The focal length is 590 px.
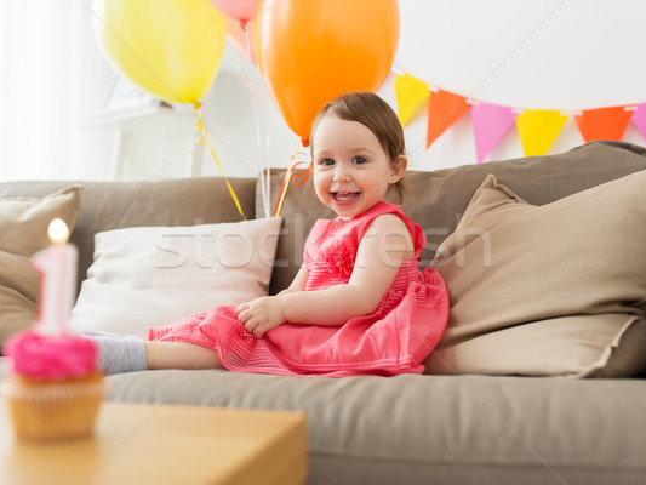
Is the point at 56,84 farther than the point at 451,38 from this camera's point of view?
Yes

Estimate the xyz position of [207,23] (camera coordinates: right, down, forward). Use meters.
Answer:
(-0.36, -0.68, 1.82)

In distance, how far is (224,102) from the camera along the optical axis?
8.92 feet

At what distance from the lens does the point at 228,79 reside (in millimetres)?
2730

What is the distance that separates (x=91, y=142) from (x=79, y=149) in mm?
76

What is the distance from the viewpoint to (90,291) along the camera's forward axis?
1.53 m

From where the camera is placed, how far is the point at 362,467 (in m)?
0.69

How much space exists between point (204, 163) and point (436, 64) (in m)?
1.23

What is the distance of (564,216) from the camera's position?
1.09m

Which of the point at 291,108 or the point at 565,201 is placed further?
the point at 291,108

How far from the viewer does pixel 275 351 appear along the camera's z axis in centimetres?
114

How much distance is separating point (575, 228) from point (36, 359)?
0.94 metres

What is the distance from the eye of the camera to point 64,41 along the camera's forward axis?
8.95 feet

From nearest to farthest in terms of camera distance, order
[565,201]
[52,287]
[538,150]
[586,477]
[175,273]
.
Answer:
[52,287], [586,477], [565,201], [175,273], [538,150]

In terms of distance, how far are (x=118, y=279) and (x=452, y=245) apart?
85cm

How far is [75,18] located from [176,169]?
2.77 ft

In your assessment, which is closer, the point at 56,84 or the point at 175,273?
the point at 175,273

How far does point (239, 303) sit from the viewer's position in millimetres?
1397

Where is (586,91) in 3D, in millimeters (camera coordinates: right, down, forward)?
(826, -474, 1838)

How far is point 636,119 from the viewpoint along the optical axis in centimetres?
177

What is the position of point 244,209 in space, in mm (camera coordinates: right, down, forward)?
(-230, -97, 1708)

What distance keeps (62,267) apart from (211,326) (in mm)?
774

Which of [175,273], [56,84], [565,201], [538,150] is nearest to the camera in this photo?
[565,201]
